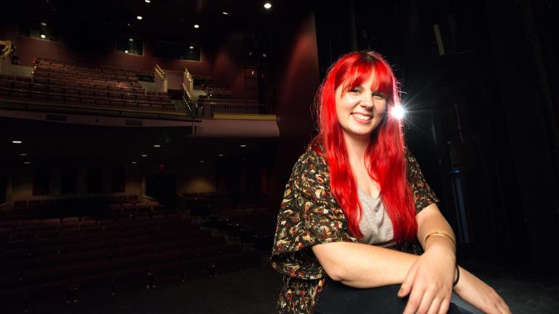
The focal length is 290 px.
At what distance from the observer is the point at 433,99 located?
3.60 metres

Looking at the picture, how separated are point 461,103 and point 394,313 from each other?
4.01 meters

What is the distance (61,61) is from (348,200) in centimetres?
1751

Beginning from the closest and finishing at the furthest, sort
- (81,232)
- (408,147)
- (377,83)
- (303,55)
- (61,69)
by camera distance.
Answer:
1. (377,83)
2. (408,147)
3. (81,232)
4. (303,55)
5. (61,69)

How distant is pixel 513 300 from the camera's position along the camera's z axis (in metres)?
2.40

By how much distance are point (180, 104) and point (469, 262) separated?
33.4ft

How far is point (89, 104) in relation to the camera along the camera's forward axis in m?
8.67

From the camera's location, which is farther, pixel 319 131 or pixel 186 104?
pixel 186 104

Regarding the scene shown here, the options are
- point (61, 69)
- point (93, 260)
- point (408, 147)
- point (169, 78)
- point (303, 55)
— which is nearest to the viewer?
point (408, 147)

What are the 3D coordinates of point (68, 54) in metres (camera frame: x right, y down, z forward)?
(-10.25, -4.96, 14.29)

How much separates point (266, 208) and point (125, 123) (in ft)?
18.2

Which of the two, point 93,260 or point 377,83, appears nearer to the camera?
point 377,83

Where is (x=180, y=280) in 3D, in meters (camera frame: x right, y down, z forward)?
(-1.65, 2.08, 4.94)

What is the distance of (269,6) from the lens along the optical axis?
28.6ft

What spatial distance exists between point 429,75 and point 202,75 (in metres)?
15.3

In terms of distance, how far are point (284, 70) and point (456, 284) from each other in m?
9.00

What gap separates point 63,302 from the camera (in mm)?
4086

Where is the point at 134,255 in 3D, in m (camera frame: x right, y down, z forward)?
(-2.77, 1.88, 5.63)

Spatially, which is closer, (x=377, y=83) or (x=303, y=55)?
(x=377, y=83)

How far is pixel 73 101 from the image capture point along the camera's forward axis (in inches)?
330

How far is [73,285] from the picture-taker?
4.36 metres

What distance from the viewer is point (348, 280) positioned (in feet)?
2.19

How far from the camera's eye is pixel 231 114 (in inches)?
386
